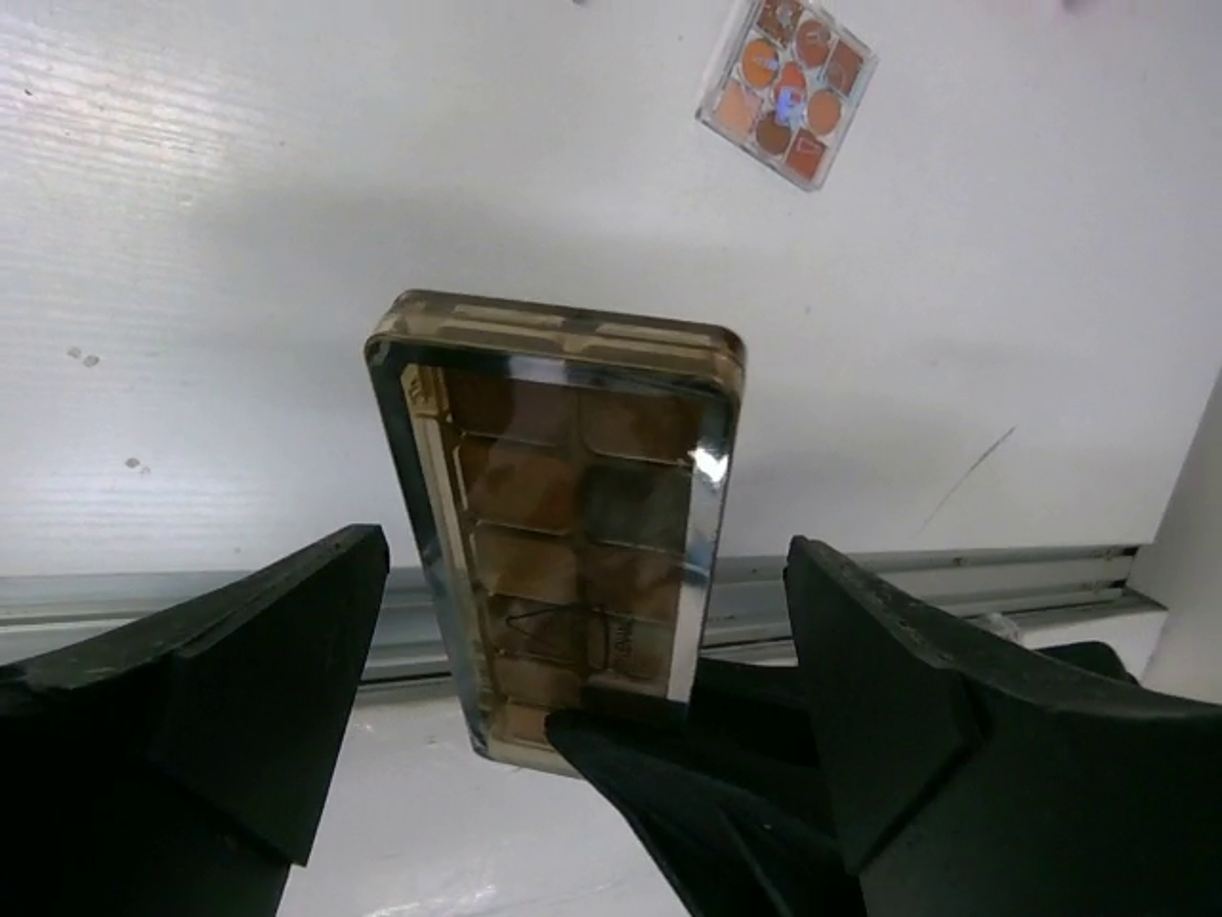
<question>To grasp the narrow brown eyeshadow palette, what opening width is needed?</question>
<answer>2.2 inches.</answer>
<question>i need the depth for the narrow brown eyeshadow palette</question>
<answer>5.1 inches.</answer>
